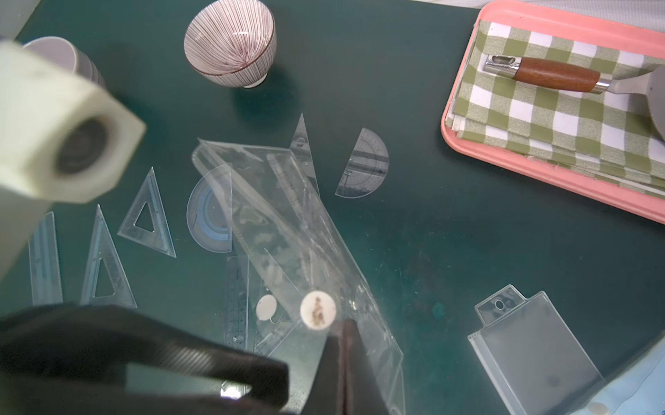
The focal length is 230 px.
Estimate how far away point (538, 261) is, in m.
0.243
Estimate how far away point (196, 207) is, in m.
0.292
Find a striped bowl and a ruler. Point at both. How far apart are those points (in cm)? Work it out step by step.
Striped bowl: pixel (229, 36), depth ≈ 31.6 cm
Ruler: pixel (236, 278), depth ≈ 26.4 cm
Gap in the image plane ≈ 29.3 cm
Depth gap = 31.6 - 26.4 = 5.2 cm
Distance = √(gap in the image plane² + depth gap²) = √(29.3² + 5.2²) = 29.8 cm
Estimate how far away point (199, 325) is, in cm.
25.4
